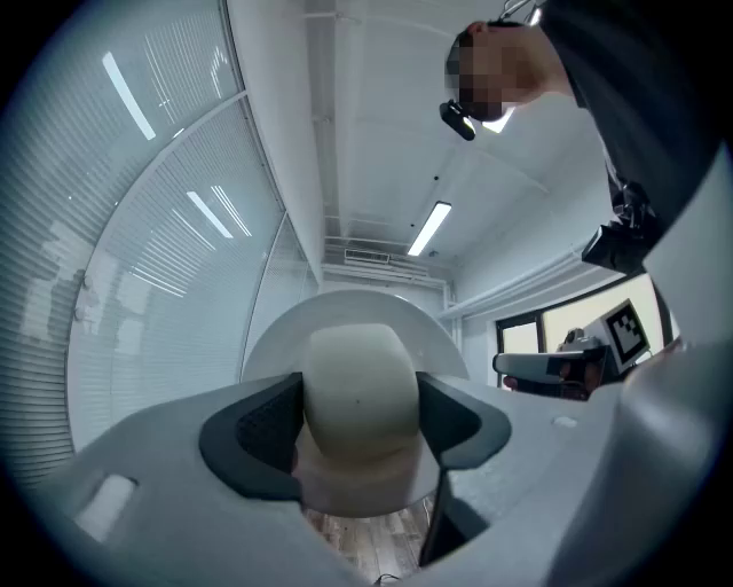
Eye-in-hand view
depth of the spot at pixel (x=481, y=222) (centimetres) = 260.5
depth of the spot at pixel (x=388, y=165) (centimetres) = 207.9
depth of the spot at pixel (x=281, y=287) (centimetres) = 178.9
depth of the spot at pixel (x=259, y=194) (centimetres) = 109.7
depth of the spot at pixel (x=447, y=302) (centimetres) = 356.4
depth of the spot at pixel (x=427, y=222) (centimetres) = 218.2
